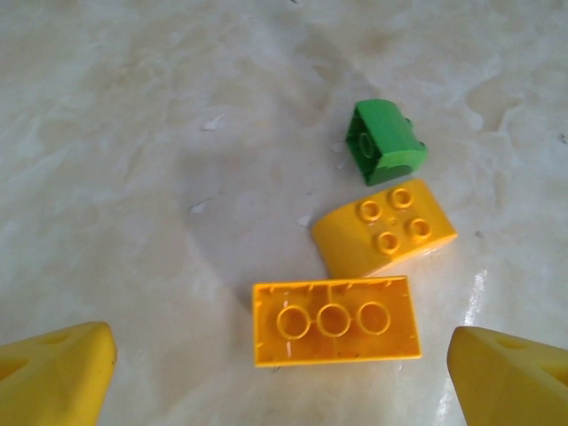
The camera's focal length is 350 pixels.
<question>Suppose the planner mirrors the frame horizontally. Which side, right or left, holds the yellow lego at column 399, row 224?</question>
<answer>Left.</answer>
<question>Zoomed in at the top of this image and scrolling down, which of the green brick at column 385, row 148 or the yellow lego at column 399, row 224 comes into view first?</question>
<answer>The green brick.</answer>
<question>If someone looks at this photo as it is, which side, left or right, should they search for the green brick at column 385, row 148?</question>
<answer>Right.</answer>
